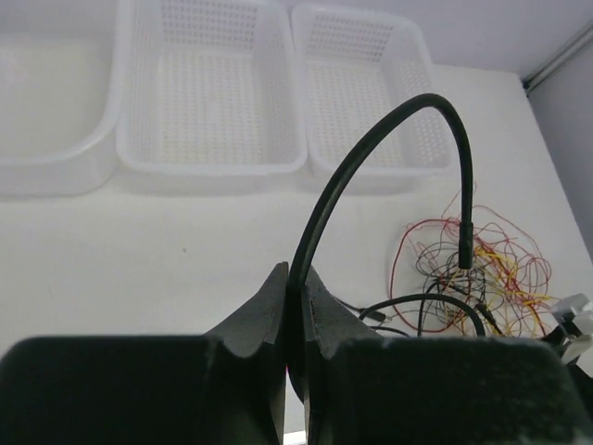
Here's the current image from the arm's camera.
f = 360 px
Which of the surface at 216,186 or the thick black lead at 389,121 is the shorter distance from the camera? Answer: the thick black lead at 389,121
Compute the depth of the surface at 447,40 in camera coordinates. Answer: 79.1 centimeters
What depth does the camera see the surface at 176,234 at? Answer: 57.5 centimeters
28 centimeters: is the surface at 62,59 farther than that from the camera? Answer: yes
